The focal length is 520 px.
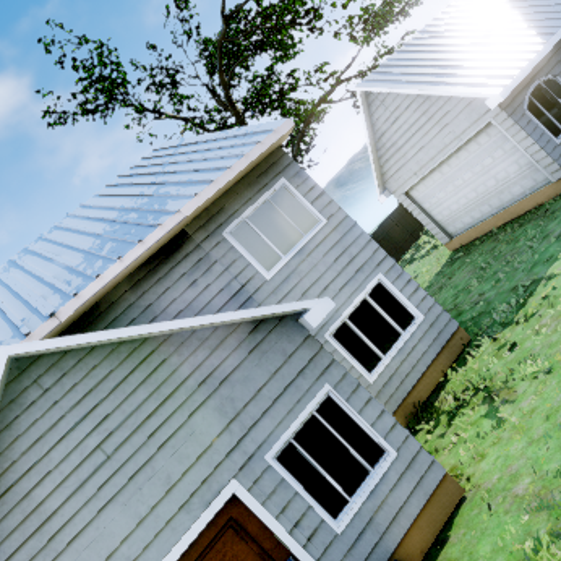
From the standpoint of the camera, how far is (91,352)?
6649 mm

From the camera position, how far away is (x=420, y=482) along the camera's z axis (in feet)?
24.4

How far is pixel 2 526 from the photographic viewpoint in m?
5.91

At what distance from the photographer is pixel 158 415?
6683 mm

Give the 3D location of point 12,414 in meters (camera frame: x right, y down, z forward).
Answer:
(-3.24, 1.60, 6.21)

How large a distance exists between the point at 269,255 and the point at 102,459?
5715 mm

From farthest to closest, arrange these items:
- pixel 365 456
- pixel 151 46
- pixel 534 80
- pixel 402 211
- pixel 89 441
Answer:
pixel 402 211 → pixel 151 46 → pixel 534 80 → pixel 365 456 → pixel 89 441

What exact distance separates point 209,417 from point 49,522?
2.18 meters

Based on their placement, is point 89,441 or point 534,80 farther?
point 534,80

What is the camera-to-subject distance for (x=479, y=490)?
7484 millimetres

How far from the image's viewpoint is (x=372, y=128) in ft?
59.4

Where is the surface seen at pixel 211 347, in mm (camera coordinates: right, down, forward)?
(-952, 903, 7092)

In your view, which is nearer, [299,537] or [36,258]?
[299,537]

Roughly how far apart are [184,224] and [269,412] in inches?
187

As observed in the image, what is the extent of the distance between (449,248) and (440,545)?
14.2m

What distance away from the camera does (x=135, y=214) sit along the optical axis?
11.3 meters

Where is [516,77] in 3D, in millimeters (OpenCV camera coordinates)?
(6372, -5545, 14086)

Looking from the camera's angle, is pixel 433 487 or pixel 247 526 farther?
pixel 433 487

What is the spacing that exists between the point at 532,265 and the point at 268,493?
896cm

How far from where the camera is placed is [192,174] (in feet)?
38.0

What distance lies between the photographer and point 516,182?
15.8 m

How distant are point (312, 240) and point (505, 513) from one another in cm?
632

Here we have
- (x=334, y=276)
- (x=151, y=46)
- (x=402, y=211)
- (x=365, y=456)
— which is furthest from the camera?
(x=402, y=211)
